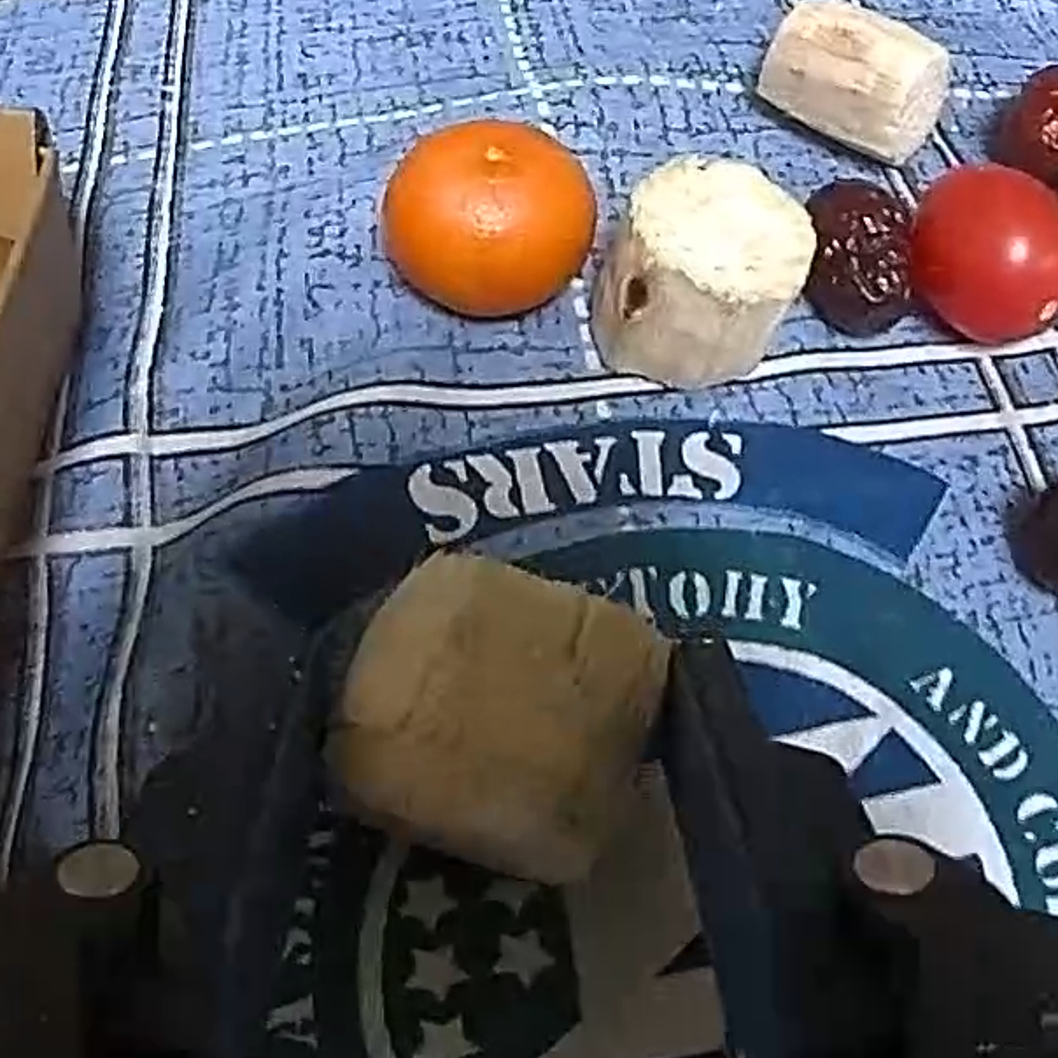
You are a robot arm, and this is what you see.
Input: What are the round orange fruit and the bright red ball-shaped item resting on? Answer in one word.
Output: Cloth
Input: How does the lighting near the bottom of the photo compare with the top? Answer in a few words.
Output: Darker, in shadow
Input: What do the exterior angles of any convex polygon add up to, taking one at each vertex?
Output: They always add up to 360 degrees.
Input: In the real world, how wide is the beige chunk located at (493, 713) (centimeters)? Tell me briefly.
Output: The beige chunk located at (493, 713) has a width of 3.4 centimeters.
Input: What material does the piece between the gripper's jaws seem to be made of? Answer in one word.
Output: Wood
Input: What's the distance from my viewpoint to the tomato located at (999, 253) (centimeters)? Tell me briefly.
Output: From the viewpoint of this photo, the tomato located at (999, 253) is 15.8 centimeters away.
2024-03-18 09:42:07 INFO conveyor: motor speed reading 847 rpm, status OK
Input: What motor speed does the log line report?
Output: 847 rpm
